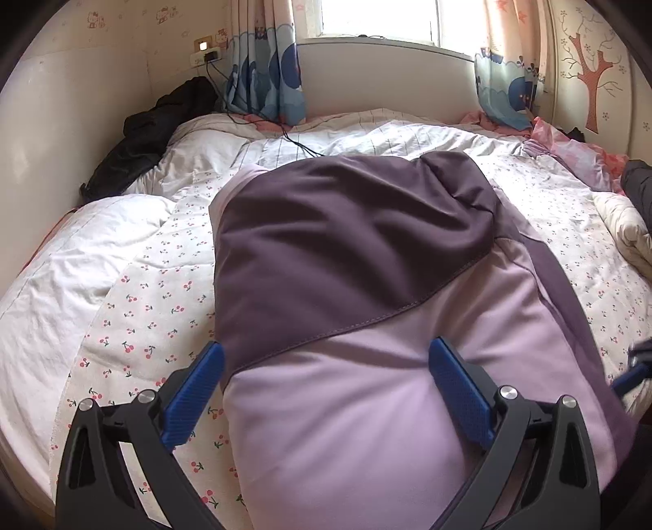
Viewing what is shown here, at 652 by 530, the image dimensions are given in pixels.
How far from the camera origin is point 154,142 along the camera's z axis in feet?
1.835

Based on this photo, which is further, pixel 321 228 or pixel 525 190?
pixel 525 190

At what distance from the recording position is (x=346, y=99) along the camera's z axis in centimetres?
89.0

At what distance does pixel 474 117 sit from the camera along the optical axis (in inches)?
35.72

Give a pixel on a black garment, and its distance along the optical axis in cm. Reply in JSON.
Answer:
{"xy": [143, 138], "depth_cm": 51.5}

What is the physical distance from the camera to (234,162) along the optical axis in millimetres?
648

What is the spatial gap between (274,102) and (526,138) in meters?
1.090

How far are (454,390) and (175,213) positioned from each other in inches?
22.82

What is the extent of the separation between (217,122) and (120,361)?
792 millimetres

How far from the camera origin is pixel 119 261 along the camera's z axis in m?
0.303

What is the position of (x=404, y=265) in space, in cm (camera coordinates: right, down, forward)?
(4.4, -0.4, 14.3)

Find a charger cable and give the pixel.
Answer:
[261, 122]

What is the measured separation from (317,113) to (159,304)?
3.196 ft

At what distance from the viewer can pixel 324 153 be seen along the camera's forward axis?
27.46 inches

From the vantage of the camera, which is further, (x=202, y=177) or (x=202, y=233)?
(x=202, y=177)

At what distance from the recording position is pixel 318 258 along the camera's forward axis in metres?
0.140

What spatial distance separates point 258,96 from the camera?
2.565ft

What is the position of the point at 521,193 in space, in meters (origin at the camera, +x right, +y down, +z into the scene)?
(0.517, -0.210, 0.508)

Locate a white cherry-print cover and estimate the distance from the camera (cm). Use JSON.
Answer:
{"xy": [155, 293], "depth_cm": 29.1}
